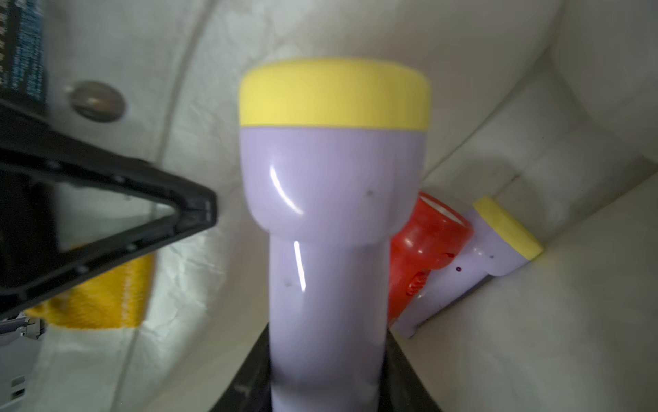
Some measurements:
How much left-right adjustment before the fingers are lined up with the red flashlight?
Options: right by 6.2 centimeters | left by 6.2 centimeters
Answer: right by 6.2 centimeters
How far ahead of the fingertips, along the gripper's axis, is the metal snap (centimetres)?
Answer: 1.1 centimeters
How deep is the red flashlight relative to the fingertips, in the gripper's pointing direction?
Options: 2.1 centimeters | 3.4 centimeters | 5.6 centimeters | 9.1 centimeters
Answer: 5.6 centimeters
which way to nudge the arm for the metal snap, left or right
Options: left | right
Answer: left
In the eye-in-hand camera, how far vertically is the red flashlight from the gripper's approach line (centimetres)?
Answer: up by 0.5 centimeters
